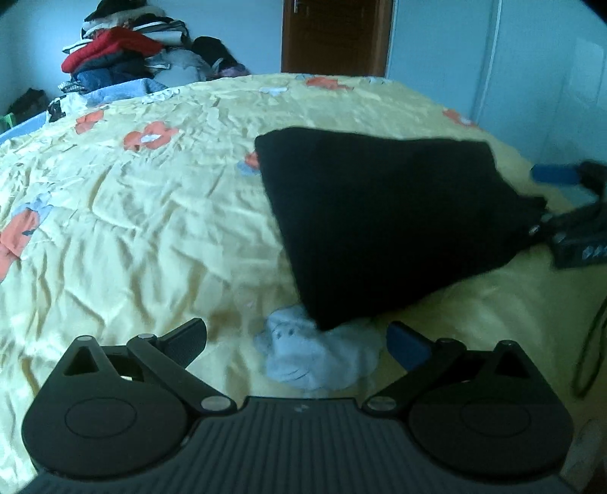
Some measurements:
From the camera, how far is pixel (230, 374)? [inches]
~5.3 inches
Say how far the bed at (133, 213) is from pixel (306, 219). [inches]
~6.4 inches
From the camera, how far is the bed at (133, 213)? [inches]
~8.9 inches
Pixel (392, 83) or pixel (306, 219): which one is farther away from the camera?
pixel (392, 83)
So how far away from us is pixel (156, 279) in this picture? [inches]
~6.9 inches
